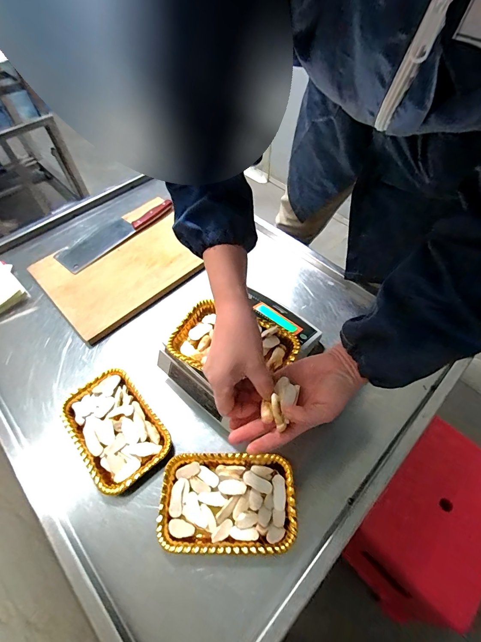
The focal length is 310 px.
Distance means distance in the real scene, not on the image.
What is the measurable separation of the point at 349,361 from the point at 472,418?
84.1 cm

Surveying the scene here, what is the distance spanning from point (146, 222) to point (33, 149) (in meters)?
1.372

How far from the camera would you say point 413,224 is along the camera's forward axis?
1.644ft

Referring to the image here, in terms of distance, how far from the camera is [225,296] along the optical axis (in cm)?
32.1

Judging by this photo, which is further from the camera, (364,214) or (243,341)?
(364,214)

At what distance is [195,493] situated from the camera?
1.441 feet

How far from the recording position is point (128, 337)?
2.120 feet

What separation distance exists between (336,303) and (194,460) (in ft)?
1.340

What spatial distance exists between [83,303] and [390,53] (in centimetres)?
62.5

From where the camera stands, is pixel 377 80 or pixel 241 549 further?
pixel 241 549

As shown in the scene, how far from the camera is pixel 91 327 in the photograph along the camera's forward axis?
23.64 inches

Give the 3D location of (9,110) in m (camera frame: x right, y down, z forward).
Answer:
(-1.077, -0.979, 1.426)

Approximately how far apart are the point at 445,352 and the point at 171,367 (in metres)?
0.381

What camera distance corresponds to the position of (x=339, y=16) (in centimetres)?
20.6

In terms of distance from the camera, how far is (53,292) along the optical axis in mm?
646

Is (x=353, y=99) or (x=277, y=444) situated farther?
(x=277, y=444)

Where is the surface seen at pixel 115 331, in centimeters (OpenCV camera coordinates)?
(-25.5, 2.1, 62.0)

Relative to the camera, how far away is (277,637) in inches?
13.75

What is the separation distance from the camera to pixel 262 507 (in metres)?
0.429

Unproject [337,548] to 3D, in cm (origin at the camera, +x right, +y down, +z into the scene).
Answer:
(12.4, 29.2, 39.3)

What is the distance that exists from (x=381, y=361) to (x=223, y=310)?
17.7cm

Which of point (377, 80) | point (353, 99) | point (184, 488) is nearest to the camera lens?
point (377, 80)

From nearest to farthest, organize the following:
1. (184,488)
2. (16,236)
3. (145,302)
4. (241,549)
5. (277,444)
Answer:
(277,444) < (241,549) < (184,488) < (145,302) < (16,236)
